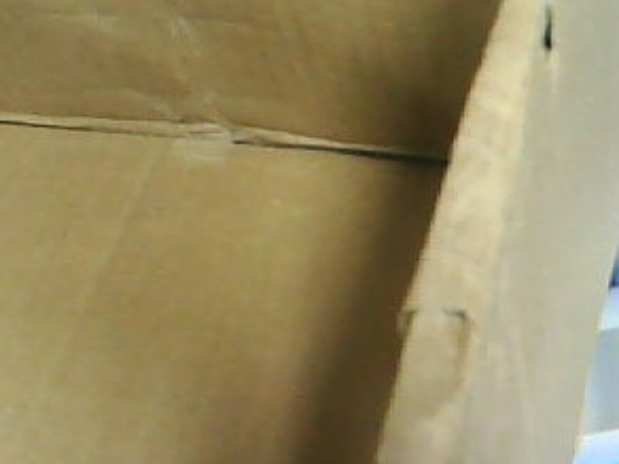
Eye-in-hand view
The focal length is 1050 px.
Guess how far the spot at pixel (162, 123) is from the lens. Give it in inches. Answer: 15.2 in from the camera.
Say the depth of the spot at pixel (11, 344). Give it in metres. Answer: Roughly 0.345 m from the viewpoint.
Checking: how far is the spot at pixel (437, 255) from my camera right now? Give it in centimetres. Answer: It's about 11.2 cm away.
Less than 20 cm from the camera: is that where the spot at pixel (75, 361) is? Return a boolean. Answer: false
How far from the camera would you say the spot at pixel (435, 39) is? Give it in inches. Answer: Roughly 12.5 in.
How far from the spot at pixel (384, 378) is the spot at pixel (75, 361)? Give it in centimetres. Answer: I'd say 9.9 cm.
